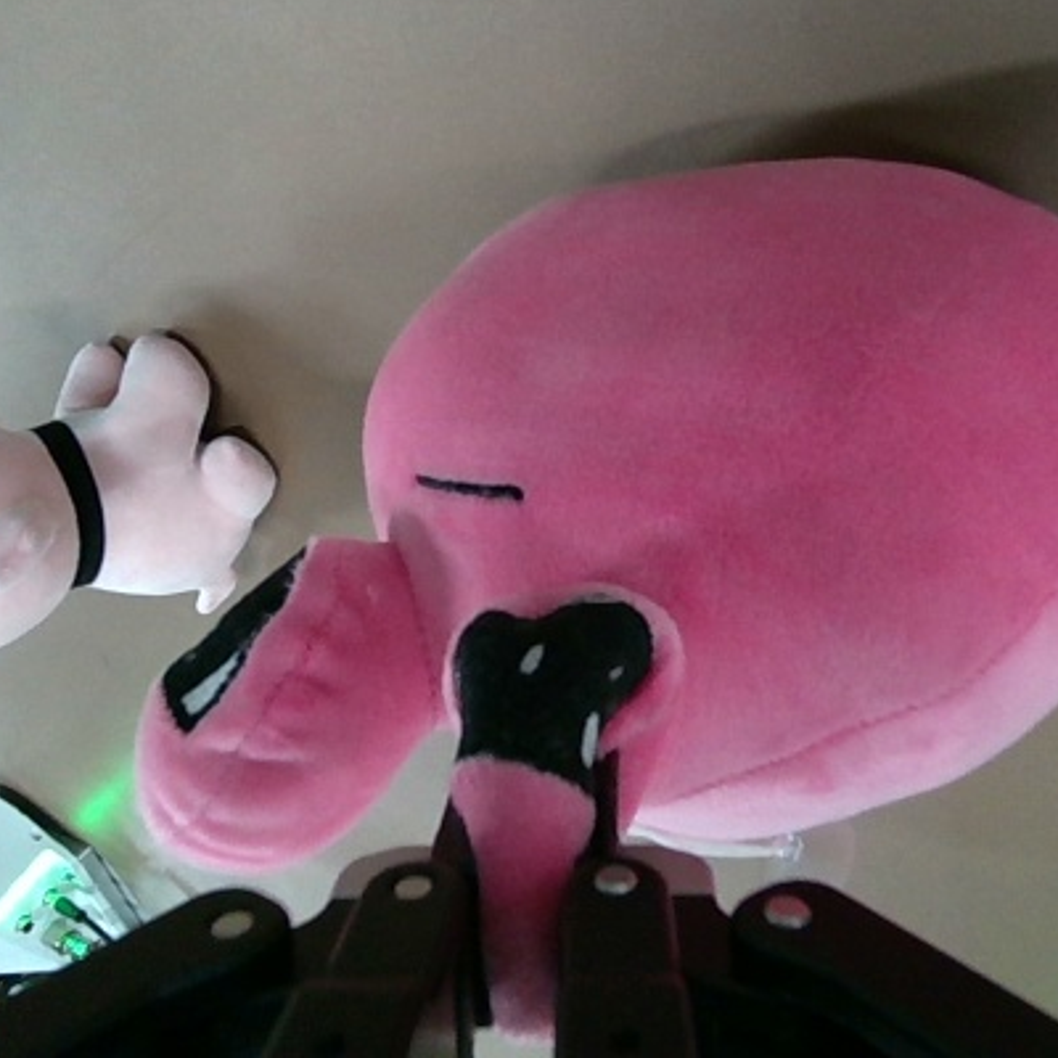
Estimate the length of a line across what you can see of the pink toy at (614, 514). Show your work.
Real size ≈ 11.9 cm
Edge pixels: (462, 268), (807, 826)
Apparent size = sqrt((807 - 462)^2 + (826 - 268)^2) = 656 px
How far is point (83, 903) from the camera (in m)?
1.03
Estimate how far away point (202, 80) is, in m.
0.37
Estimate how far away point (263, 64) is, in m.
0.35
